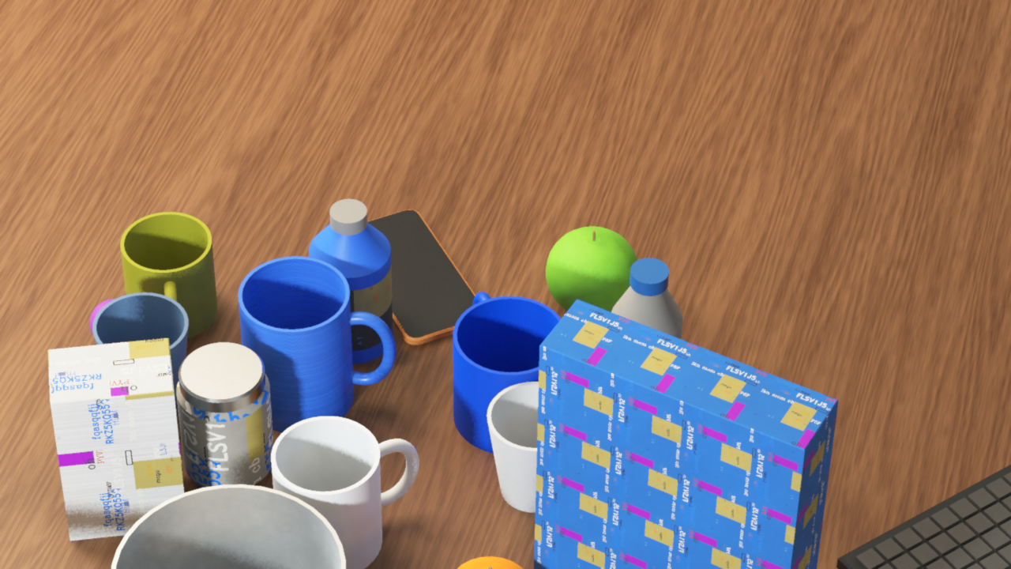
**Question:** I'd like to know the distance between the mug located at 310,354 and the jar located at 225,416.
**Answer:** 0.09 m

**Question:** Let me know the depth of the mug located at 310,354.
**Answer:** 2.17 m

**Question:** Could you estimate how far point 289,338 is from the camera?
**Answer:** 2.15 m

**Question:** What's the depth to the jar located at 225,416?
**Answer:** 2.12 m

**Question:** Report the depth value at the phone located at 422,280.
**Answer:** 2.35 m

